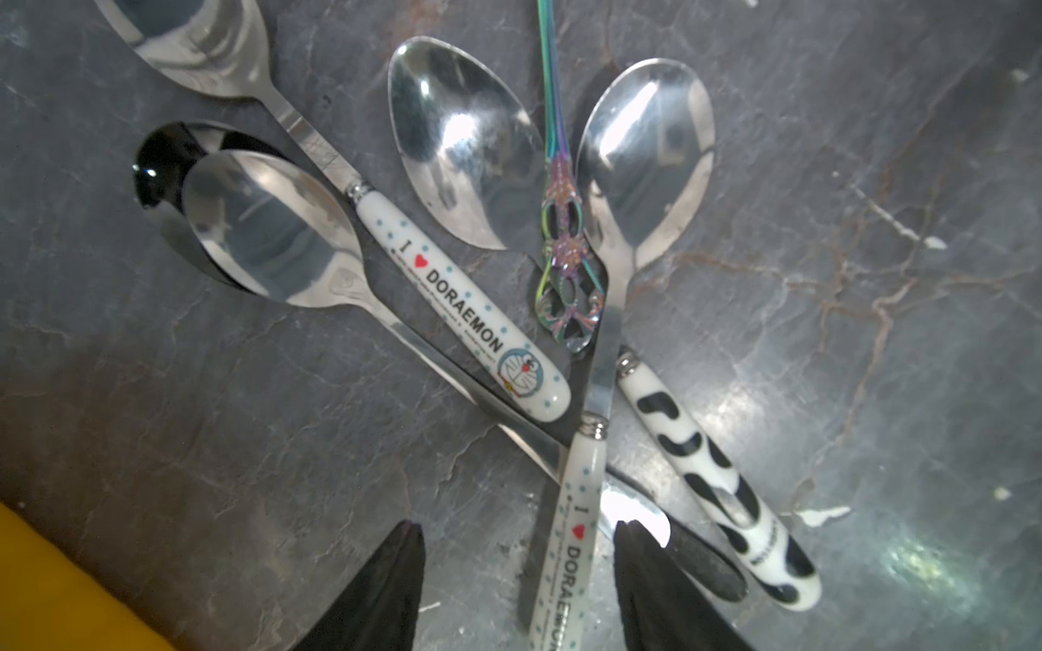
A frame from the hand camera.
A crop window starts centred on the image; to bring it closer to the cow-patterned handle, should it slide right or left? right
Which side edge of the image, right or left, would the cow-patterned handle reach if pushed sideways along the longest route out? left
